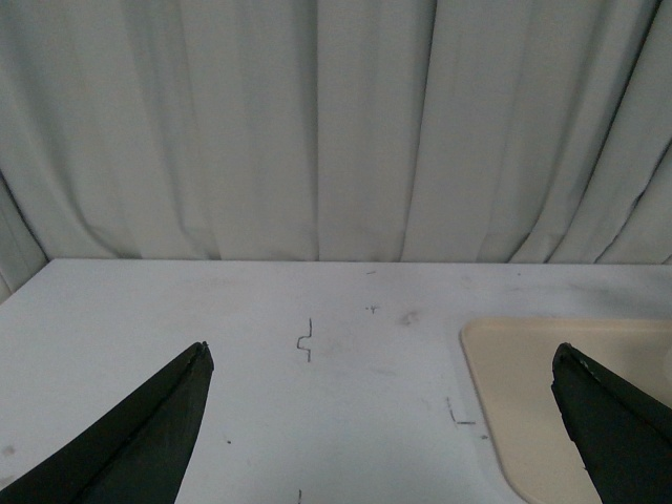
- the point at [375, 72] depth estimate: 452 mm.
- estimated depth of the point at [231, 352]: 466 mm.
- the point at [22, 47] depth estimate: 451 mm.
